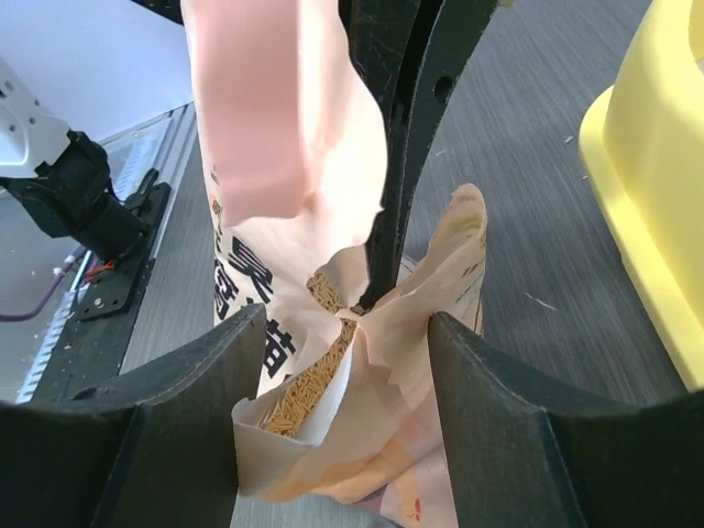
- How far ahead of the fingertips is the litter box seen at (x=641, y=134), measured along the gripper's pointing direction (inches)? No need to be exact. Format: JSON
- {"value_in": 4}
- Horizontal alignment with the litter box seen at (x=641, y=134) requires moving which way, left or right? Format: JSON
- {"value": "right"}
